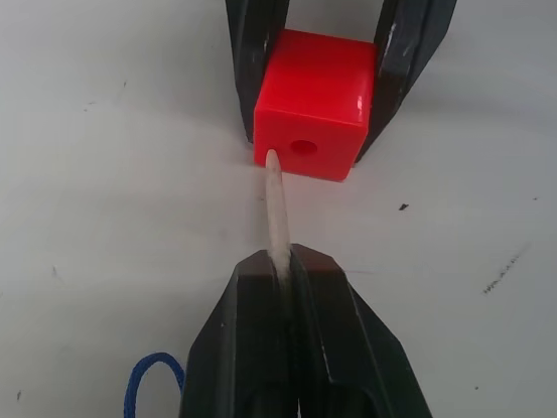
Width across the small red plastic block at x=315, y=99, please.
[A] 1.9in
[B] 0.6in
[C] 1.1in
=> C
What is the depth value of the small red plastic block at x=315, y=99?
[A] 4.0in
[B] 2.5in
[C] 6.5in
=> A
